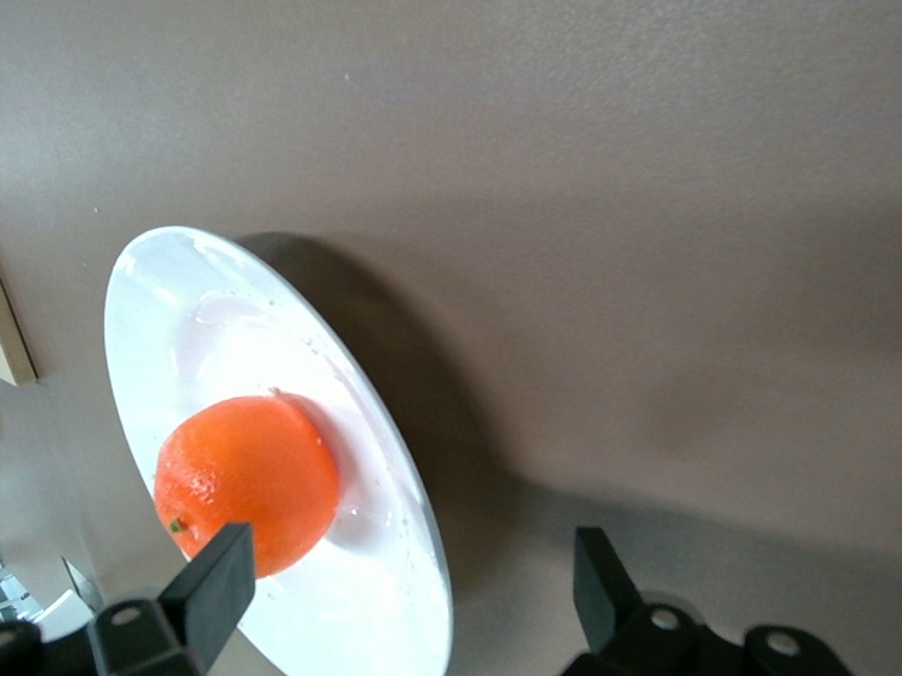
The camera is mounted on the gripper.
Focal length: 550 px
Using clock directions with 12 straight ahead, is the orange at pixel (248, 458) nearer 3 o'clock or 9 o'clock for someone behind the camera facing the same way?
9 o'clock
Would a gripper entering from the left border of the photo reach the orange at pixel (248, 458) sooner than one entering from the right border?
yes
